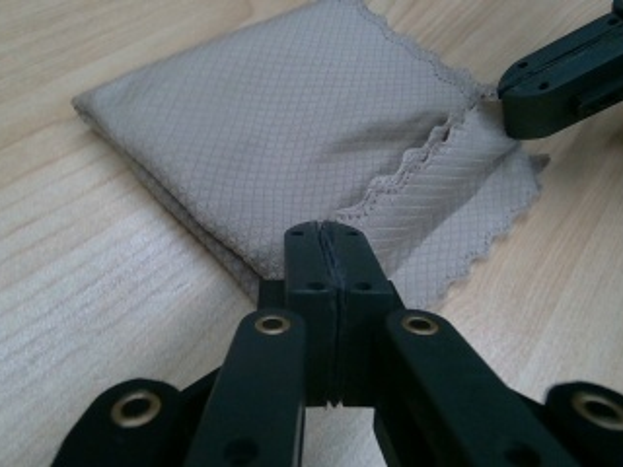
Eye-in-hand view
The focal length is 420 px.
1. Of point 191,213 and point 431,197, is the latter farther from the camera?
yes
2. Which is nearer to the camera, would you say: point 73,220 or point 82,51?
point 73,220
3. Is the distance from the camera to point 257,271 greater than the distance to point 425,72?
no
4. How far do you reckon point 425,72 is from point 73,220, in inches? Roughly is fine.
6 inches
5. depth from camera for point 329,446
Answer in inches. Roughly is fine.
4 inches
